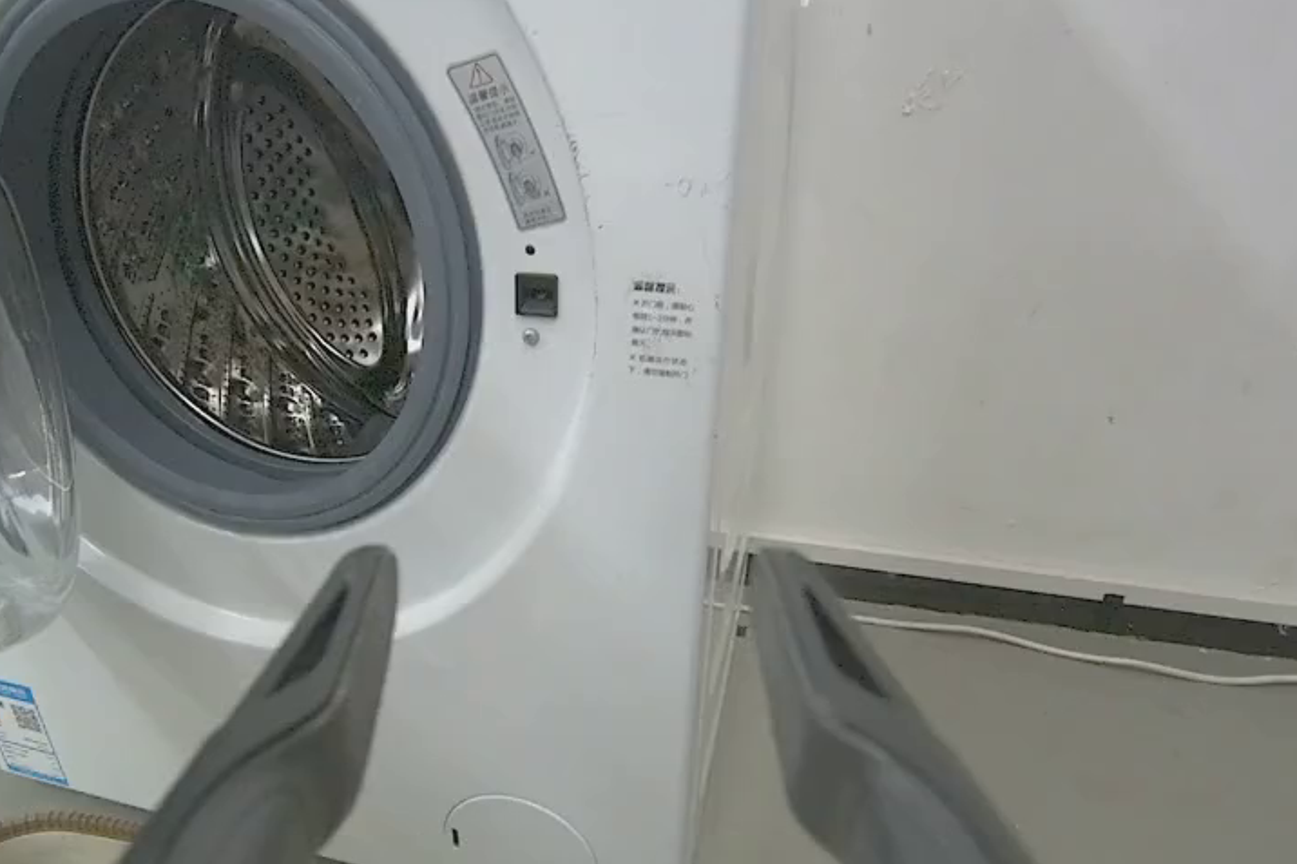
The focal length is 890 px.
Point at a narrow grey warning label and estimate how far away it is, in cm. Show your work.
Position in the image: (486, 89)
Edge pixels: (473, 61), (547, 226)
Apparent size = √((547 - 473)² + (226 - 61)²) = 181 px
Actual size ≈ 8.0 cm
Distance = focal length × actual size / apparent size = 890 × 8.0 / 181 = 39.3 cm
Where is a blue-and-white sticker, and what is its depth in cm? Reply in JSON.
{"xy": [2, 700], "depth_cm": 71.5}
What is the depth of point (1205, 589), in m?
0.908
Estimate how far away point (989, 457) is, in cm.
91.3
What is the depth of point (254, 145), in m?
0.788
